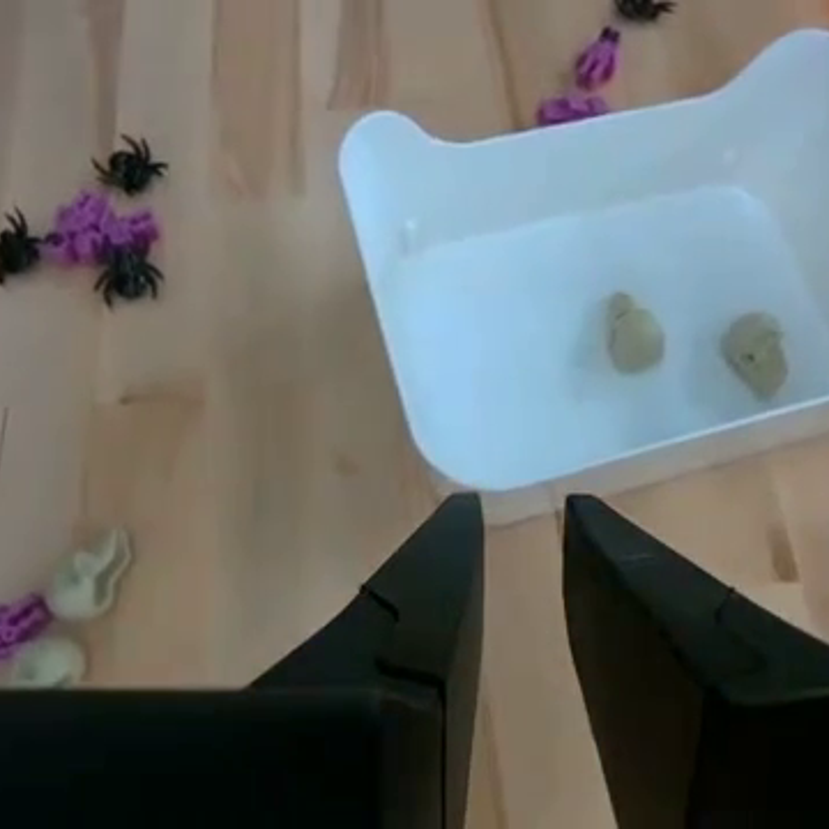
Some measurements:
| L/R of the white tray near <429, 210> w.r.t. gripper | left |
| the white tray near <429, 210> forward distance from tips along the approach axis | 0.212 m |
